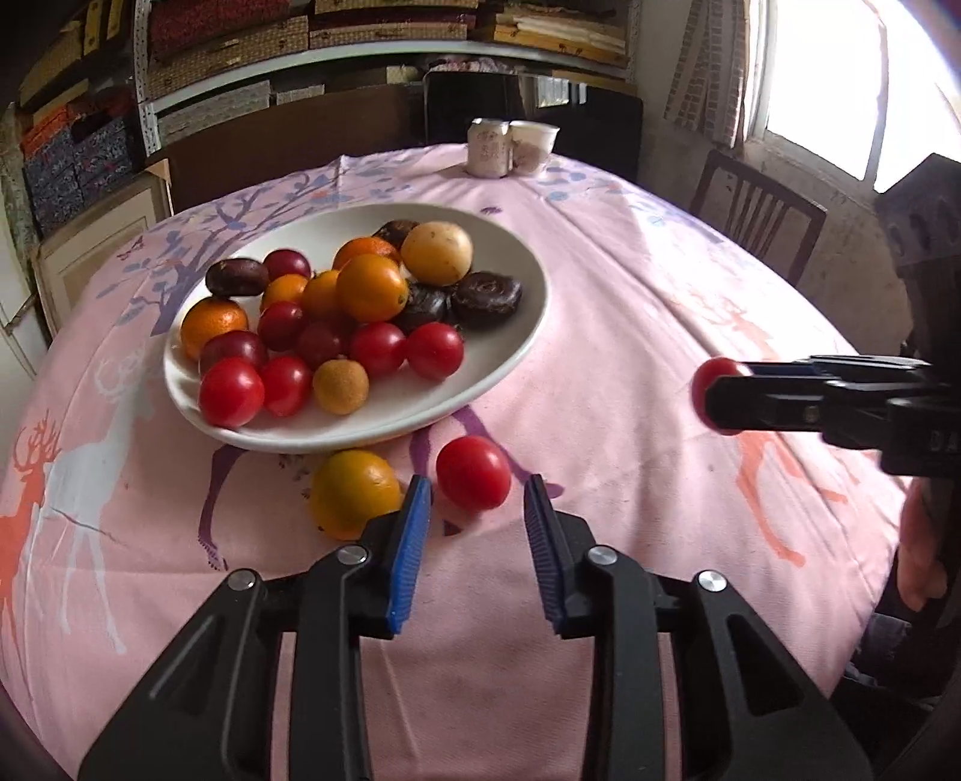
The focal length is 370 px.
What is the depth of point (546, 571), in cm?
8.5
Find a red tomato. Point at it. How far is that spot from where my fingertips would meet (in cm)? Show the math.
Where the fingertips would meet: at (474, 492), depth ≈ 13.1 cm
Red tomato: at (472, 465), depth ≈ 14.2 cm
Forward = object depth - fingertip depth = 14.2 - 13.1 = 1.1 cm
Right of the fingertips ≈ -0.1 cm
Down from the fingertips ≈ -0.8 cm
Total distance = √(forward² + right² + down²) = √(1.1² + (-0.1)² + (-0.8)²) = 1.4 cm
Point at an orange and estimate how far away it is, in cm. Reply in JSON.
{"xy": [372, 288], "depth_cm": 17.2}
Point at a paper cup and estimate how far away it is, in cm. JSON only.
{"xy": [532, 139], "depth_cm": 45.0}
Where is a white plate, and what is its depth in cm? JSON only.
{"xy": [405, 402], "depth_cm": 18.5}
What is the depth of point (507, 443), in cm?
18.3
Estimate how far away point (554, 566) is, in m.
0.080
